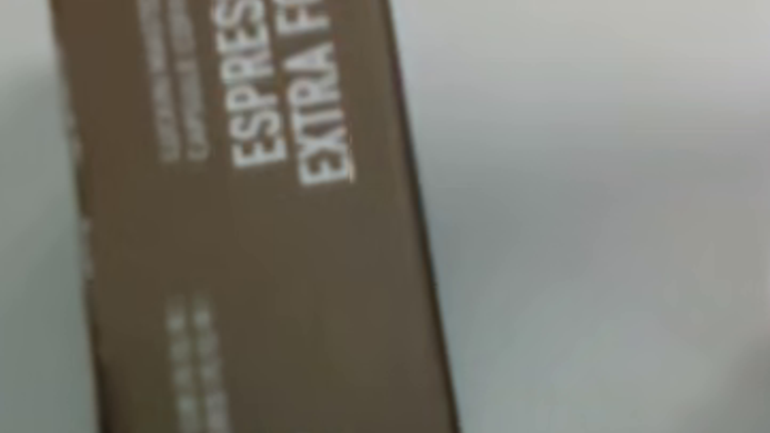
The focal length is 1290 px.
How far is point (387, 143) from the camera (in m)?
0.119
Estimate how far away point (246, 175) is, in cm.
12.1
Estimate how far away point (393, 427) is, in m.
0.115
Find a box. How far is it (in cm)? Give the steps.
Pixel: (289, 431)
Edges: (96, 420), (448, 371)
Size in the image = sqrt((448 - 96)^2 + (420 - 371)^2) = 355 px
True size ≈ 3.3 cm
Distance from the camera = focal length * true size / size in the image = 1290 * 3.3 / 355 = 12.0 cm
